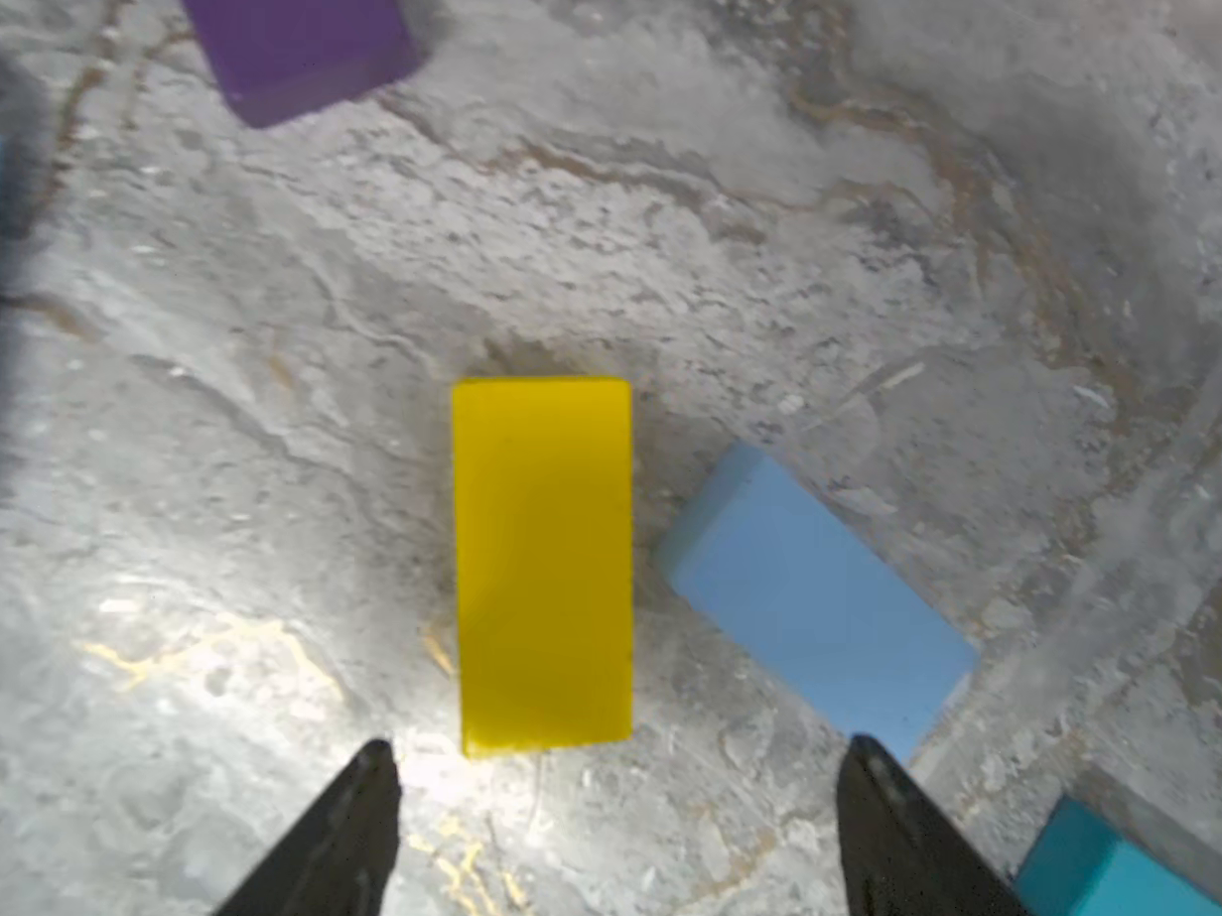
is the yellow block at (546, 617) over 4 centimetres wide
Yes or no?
No.
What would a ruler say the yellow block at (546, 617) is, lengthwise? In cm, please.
Somewhere around 5.8 centimetres.
